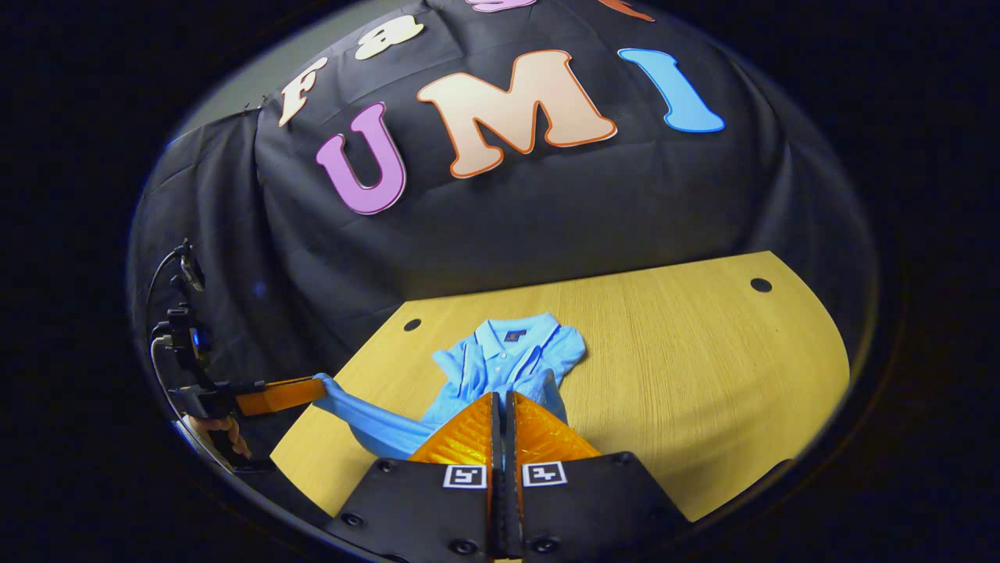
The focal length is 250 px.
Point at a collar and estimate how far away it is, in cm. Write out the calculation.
Location: (543, 323)
Edge pixels: (477, 341), (556, 321)
Size in the image = sqrt((556 - 477)**2 + (341 - 321)**2) = 81 px
Physical size ~ 15.8 cm
Depth = focal length * physical size / size in the image = 250 * 15.8 / 81 = 48.8 cm
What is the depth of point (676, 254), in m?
0.461
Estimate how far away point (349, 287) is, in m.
0.682
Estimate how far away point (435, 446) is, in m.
0.081
